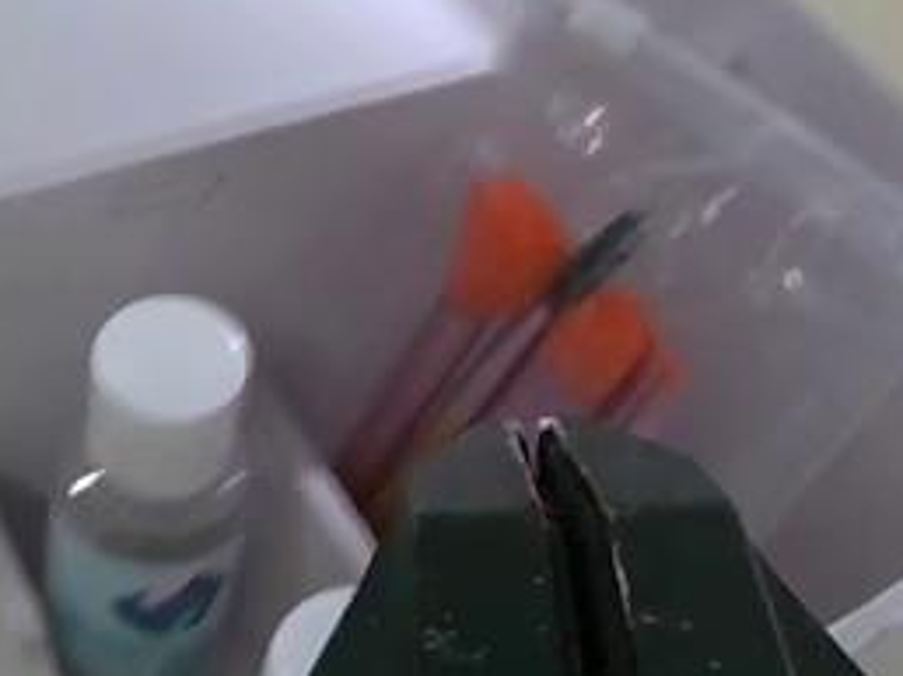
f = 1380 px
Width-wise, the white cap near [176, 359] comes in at 0.021 metres.
